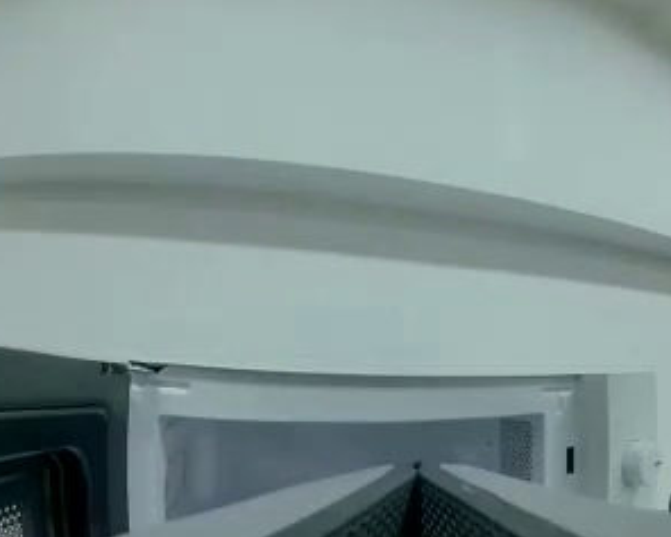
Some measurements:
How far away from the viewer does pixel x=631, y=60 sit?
41.8 in
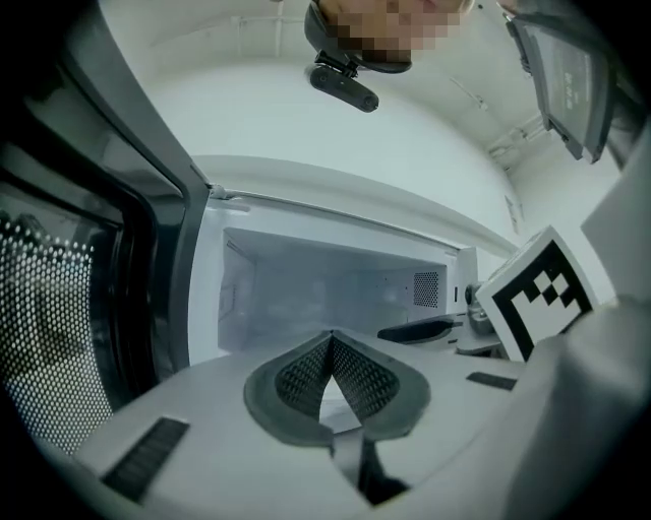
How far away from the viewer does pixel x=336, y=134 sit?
26.6 in
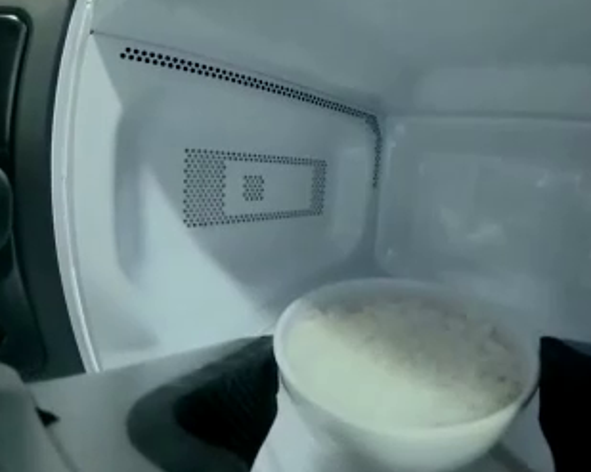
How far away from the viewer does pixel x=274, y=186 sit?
9.6 in
